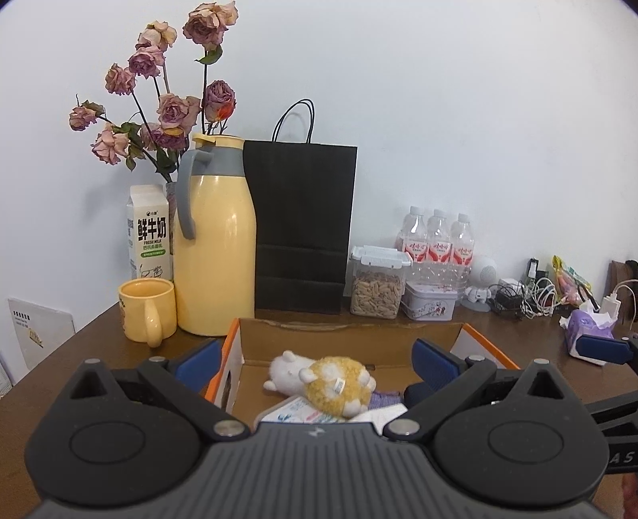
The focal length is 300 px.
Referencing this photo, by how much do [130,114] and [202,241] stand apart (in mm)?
501

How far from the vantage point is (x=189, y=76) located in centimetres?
57.8

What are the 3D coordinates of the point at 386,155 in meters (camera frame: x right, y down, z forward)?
(0.154, -0.238, 0.647)

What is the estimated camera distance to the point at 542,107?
0.62 metres

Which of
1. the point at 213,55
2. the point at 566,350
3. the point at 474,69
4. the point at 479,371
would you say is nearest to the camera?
the point at 479,371

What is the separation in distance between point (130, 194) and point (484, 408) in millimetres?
595

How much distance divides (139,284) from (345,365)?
0.38 metres

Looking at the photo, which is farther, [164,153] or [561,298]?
[561,298]

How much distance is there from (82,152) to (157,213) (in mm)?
434

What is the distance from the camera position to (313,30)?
565 mm

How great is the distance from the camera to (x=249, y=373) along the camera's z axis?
1.200 ft

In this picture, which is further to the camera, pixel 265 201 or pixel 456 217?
pixel 456 217

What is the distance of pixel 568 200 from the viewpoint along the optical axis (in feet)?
2.24

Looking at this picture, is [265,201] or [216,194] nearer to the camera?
[216,194]

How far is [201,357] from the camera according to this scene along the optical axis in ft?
0.37

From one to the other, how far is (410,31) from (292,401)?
0.82m

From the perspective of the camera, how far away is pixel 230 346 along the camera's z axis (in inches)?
12.09

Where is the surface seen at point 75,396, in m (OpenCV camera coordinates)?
(-0.074, 0.041, 0.061)

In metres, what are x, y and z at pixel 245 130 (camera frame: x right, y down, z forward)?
(-0.166, -0.293, 0.620)

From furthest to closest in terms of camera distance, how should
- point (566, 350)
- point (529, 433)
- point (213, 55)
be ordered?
point (566, 350) > point (213, 55) > point (529, 433)

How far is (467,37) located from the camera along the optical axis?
0.57m

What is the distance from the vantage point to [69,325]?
0.70 m

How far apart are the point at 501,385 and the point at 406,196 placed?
0.64 metres
